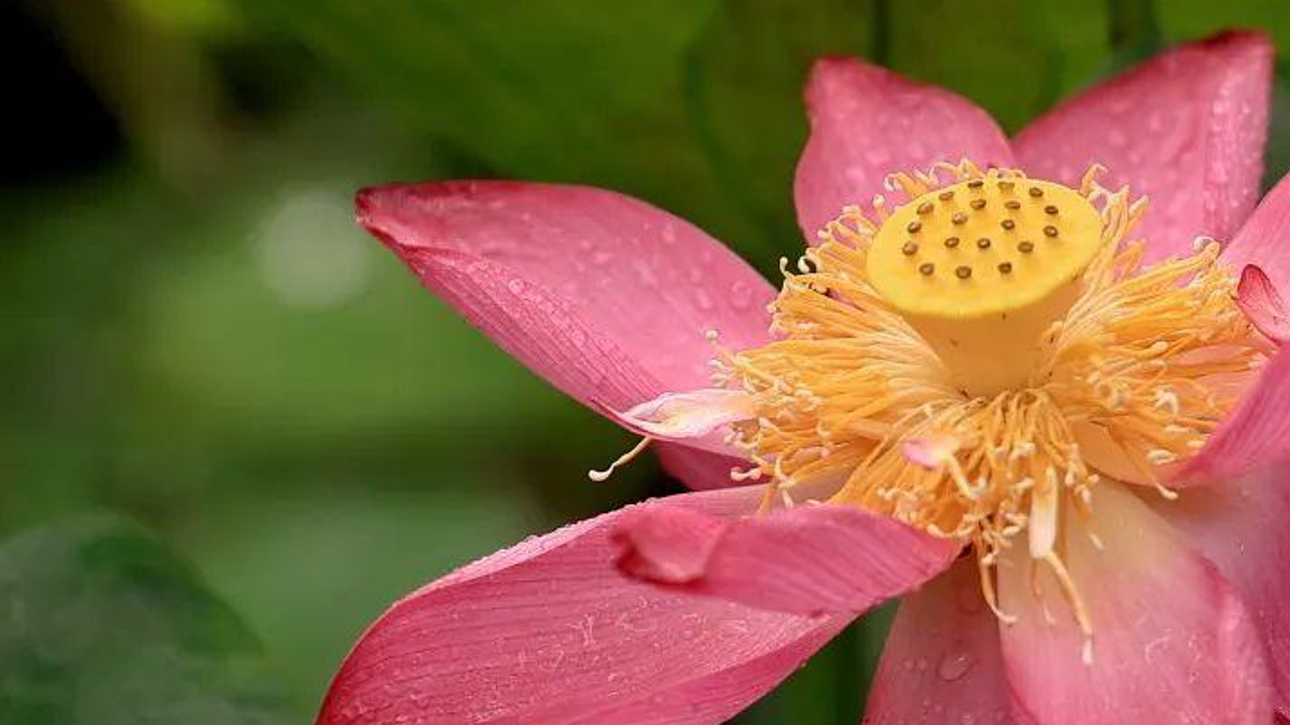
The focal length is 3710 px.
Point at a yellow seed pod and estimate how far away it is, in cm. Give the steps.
Pixel: (985, 270)
Endpoints: (914, 326), (1082, 196)
Span in the image = sqrt((1082 - 914)^2 + (326 - 196)^2) = 212 px
Physical span ≈ 2.7 cm
Distance = focal length * physical span / span in the image = 3710 * 2.7 / 212 = 47.2 cm
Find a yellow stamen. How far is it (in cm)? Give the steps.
Pixel: (992, 362)
Endpoints: (722, 382), (1258, 335)
Span in the image = sqrt((1258 - 722)^2 + (382 - 335)^2) = 538 px
Physical span ≈ 6.8 cm
Distance = focal length * physical span / span in the image = 3710 * 6.8 / 538 = 46.9 cm
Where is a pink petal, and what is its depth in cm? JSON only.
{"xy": [540, 673], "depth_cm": 44.4}
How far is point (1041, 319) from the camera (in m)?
0.465
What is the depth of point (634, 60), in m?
0.565
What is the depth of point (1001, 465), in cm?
45.8
